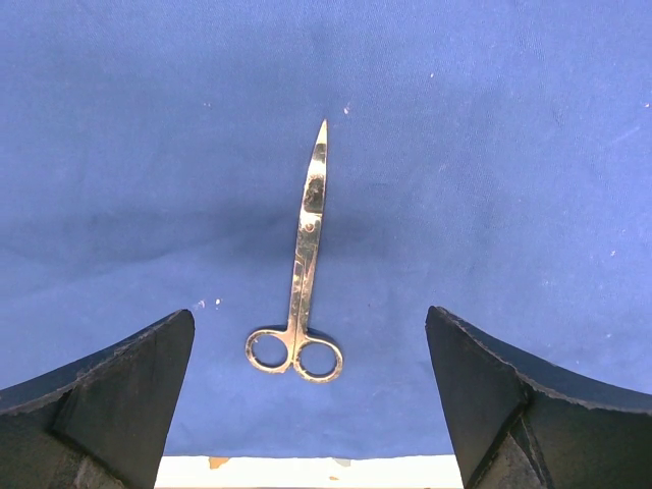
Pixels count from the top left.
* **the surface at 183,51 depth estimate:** 16cm
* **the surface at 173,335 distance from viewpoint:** 13cm
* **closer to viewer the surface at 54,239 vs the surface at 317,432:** the surface at 54,239
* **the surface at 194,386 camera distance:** 22cm
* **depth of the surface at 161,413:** 12cm
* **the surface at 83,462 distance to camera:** 8cm
